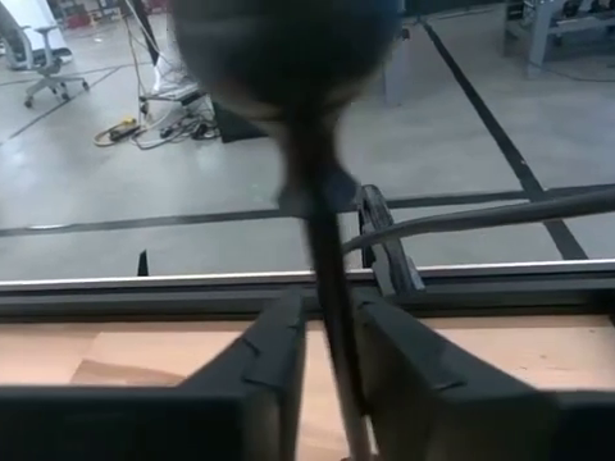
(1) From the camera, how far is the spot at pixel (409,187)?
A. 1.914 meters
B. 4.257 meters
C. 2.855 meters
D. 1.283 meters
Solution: A. 1.914 meters
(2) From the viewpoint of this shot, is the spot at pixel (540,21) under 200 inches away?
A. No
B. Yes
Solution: B. Yes
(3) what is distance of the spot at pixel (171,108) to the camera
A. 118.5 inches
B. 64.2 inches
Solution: A. 118.5 inches
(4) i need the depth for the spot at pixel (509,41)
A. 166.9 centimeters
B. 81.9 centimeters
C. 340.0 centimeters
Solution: C. 340.0 centimeters
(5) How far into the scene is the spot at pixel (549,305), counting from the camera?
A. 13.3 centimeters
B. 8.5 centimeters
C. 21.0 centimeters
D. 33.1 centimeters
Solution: C. 21.0 centimeters
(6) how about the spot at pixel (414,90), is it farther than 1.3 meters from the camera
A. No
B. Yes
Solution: B. Yes
